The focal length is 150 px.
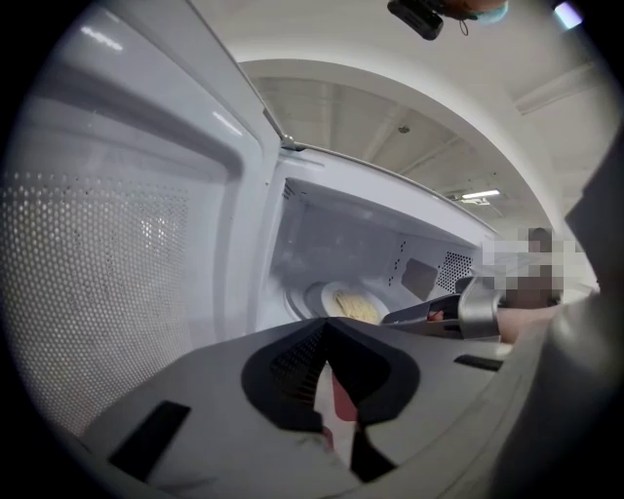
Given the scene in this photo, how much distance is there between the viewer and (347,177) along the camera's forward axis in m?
0.127

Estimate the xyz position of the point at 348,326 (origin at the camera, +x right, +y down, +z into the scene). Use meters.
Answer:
(0.018, 0.052, 0.086)

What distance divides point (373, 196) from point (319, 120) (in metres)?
3.145

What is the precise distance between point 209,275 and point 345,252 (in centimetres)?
33.9

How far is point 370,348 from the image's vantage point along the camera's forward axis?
6.2cm

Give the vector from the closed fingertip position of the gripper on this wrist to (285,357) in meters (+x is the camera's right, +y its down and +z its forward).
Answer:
(-0.025, 0.002, -0.048)

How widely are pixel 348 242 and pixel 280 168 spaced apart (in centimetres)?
29.0

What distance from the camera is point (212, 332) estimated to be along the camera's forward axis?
9.2cm

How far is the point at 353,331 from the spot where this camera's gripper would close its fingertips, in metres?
0.033

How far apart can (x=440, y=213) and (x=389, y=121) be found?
2.739 metres

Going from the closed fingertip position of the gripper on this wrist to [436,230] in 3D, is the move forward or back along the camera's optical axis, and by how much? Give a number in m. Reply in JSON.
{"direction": "forward", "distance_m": 0.042}

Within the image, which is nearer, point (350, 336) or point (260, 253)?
point (350, 336)

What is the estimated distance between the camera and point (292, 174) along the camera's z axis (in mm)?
127

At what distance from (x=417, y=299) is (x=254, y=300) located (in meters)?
0.294

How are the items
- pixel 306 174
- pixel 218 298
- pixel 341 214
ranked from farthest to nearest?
pixel 341 214
pixel 306 174
pixel 218 298

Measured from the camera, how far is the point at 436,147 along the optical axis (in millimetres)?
1922

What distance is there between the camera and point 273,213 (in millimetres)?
135

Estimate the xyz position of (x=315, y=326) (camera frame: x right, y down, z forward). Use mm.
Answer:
(-3, 55, 92)

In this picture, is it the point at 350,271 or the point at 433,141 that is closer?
the point at 350,271

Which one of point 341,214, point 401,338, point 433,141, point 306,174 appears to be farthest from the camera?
point 433,141

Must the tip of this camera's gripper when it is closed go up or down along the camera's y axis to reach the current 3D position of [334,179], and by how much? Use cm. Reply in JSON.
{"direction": "up", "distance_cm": 11.4}

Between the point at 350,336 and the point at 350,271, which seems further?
the point at 350,271

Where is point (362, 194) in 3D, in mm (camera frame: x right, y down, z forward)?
(39, -48, 130)

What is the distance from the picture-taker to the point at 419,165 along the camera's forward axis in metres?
2.645

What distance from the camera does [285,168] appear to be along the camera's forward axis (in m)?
0.125

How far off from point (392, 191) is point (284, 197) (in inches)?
4.26

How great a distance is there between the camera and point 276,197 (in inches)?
5.28
